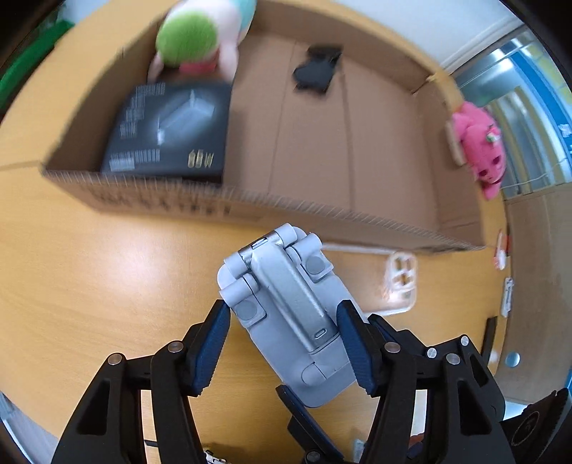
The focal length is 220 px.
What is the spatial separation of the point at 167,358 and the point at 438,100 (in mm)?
465

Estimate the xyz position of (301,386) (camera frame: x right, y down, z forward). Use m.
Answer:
(0.008, 0.083, 0.106)

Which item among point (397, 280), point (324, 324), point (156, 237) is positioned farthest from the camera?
point (397, 280)

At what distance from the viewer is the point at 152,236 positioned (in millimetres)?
170

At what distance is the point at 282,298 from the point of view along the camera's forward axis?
0.358 ft

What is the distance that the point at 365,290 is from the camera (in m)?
0.22

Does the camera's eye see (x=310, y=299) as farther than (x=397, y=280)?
No

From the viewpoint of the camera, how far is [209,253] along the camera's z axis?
18.4 centimetres

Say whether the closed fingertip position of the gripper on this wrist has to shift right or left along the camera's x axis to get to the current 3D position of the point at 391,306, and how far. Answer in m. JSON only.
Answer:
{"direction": "right", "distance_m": 0.123}

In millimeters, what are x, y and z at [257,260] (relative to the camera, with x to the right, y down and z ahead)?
(-15, 9, 112)

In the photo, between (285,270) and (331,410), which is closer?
(285,270)

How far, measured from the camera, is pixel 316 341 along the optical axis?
0.11m

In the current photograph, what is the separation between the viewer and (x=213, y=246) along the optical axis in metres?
0.19

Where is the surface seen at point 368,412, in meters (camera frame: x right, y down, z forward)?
(0.108, 0.226, 0.209)

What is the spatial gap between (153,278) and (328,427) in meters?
0.26

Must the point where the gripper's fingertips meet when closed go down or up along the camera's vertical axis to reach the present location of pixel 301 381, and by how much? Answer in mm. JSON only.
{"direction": "down", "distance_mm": 45}

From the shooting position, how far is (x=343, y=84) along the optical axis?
0.25 meters

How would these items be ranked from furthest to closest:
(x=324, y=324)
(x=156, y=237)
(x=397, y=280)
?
(x=397, y=280), (x=156, y=237), (x=324, y=324)

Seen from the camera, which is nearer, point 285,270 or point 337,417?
point 285,270

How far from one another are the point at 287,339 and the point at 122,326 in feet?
0.53

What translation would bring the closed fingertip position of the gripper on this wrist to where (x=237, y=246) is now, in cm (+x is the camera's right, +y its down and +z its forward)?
(-4.4, -3.0, 6.2)

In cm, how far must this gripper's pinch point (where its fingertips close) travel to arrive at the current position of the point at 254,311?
2.4

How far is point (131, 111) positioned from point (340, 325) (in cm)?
21.6

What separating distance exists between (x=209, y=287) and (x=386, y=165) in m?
0.25

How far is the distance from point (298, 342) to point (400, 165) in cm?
26.6

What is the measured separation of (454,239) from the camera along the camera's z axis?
0.24m

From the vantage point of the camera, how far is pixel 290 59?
23.4 centimetres
